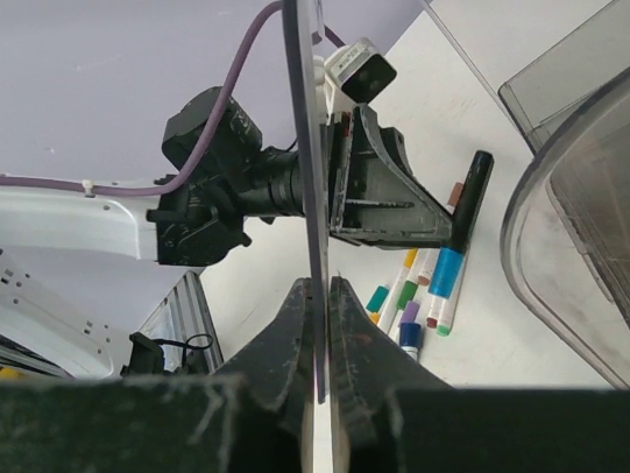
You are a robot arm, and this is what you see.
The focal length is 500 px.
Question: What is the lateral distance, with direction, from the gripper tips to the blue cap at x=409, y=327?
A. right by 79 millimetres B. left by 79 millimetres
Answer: A.

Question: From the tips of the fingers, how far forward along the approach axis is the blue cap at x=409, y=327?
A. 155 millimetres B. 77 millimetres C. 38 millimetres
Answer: A.

